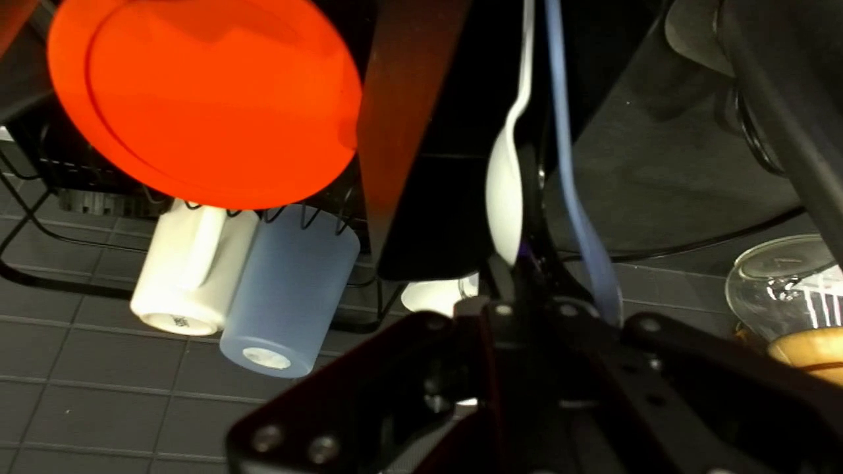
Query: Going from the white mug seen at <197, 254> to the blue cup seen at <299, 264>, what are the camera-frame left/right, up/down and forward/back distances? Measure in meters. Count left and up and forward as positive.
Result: -0.067, -0.008, 0.024
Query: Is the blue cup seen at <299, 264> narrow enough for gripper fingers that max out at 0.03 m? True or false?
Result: False
